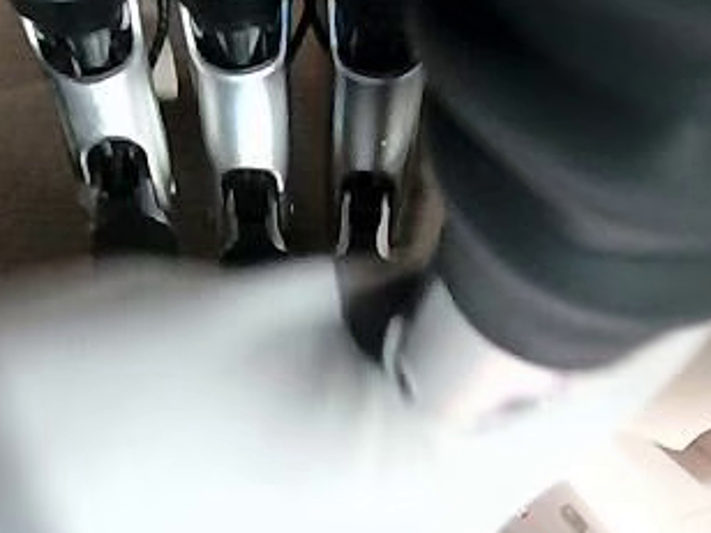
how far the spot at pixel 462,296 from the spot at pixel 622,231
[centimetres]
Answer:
2.4 centimetres.
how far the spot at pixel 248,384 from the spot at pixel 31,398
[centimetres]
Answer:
3.5 centimetres.
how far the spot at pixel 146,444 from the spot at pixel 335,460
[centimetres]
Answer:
3.1 centimetres.
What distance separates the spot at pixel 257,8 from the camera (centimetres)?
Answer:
11.6 centimetres.
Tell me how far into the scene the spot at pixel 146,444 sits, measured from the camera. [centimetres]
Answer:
11.0 centimetres.
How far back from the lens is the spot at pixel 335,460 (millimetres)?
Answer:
115 millimetres.
